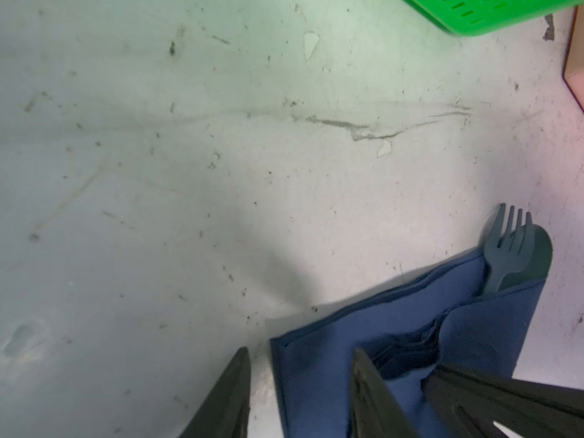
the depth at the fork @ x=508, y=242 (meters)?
The fork @ x=508, y=242 sits 0.164 meters from the camera.
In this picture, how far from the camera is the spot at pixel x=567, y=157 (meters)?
Along the camera's viewing axis, the spot at pixel x=567, y=157 is 0.218 meters out.
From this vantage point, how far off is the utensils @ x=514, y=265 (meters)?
The utensils @ x=514, y=265 is at a depth of 0.161 meters.
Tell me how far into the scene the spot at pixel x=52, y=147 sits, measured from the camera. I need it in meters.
The spot at pixel x=52, y=147 sits 0.074 meters from the camera.
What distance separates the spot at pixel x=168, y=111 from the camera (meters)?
Along the camera's viewing axis, the spot at pixel x=168, y=111 is 0.086 meters out.
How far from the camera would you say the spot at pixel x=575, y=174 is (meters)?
The spot at pixel x=575, y=174 is at a depth of 0.226 meters.
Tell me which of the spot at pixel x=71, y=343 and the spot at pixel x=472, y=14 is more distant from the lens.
Between the spot at pixel x=71, y=343 and the spot at pixel x=472, y=14, the greater distance from the camera belongs to the spot at pixel x=472, y=14.
